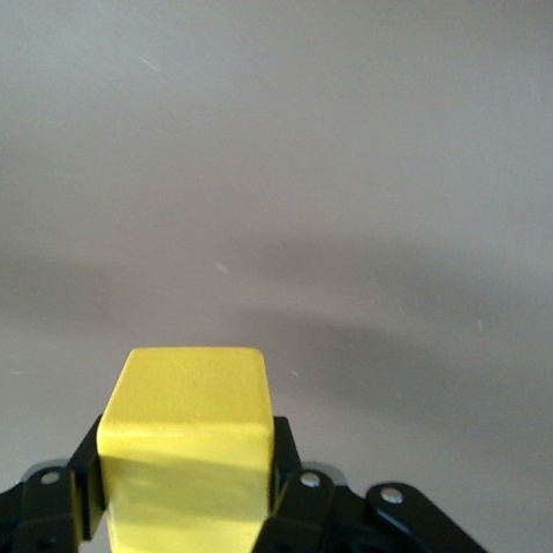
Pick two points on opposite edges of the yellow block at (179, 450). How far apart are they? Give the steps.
True size ~ 4.9 cm
Opposite edges: (98, 450), (272, 450)
Size in pixels = 272 - 98 = 174 px
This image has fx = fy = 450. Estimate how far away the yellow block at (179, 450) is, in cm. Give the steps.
Depth = focal length * true size / size in pixels = 450 * 4.9 / 174 = 12.7 cm
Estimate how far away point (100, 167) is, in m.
0.309
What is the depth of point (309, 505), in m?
0.104
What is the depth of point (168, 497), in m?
0.128
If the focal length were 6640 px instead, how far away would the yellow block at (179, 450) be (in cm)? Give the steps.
Depth = focal length * true size / size in pixels = 6640 * 4.9 / 174 = 187.0 cm
